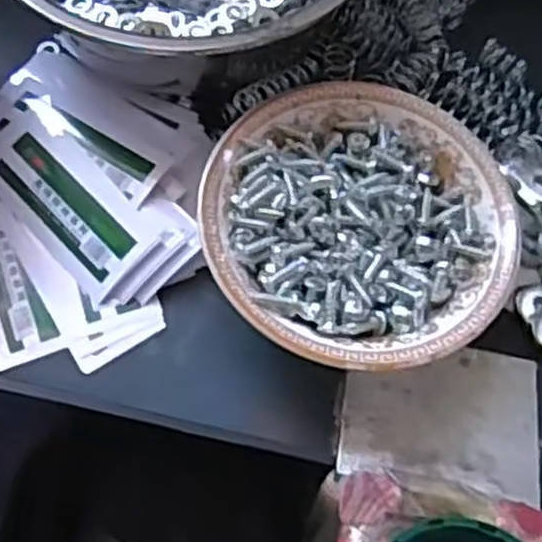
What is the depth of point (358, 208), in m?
0.30
